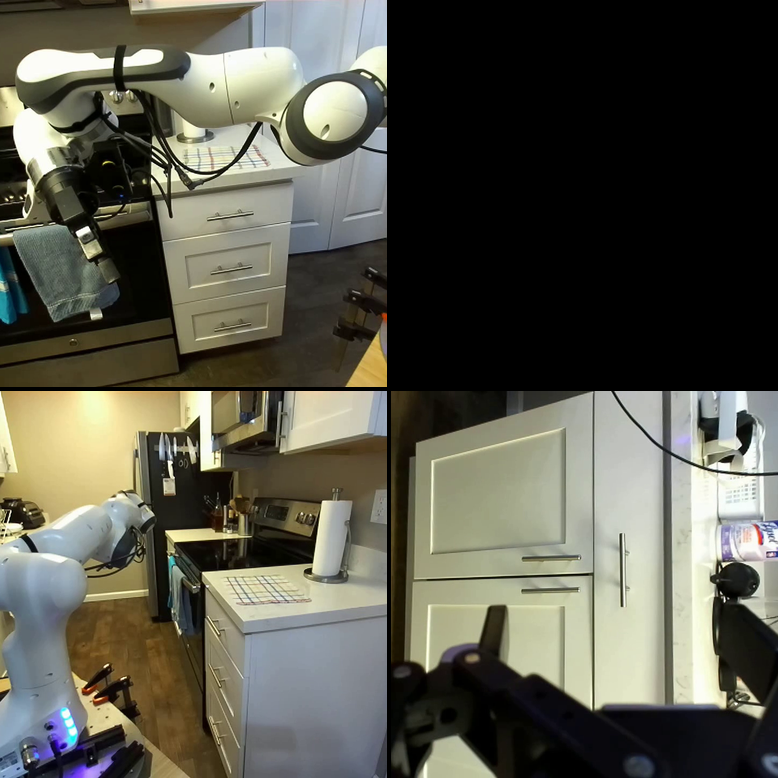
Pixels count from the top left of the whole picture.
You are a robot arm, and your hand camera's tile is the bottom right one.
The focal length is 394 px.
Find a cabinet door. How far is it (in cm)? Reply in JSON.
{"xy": [500, 493], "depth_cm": 104.2}
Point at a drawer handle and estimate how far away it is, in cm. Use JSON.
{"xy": [623, 571], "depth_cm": 81.8}
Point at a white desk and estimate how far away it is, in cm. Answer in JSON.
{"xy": [680, 579], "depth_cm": 77.5}
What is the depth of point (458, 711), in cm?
11.5
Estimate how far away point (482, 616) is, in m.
1.065
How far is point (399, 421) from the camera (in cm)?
131.3
